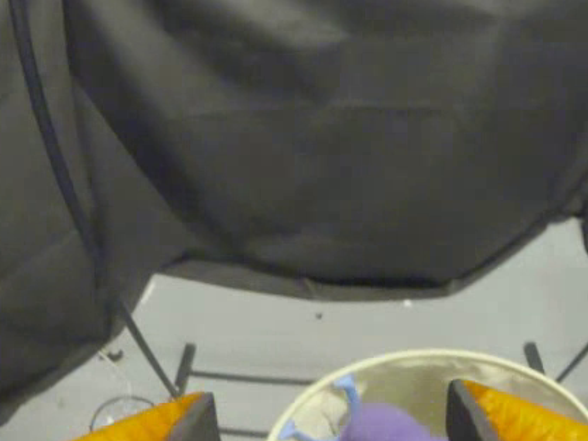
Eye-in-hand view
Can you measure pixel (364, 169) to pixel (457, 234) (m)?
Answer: 0.351
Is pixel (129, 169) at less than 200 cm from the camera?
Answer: yes
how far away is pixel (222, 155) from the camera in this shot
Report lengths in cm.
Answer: 105.7
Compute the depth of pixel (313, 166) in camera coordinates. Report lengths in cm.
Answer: 107.0
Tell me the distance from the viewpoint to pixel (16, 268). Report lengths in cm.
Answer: 89.3
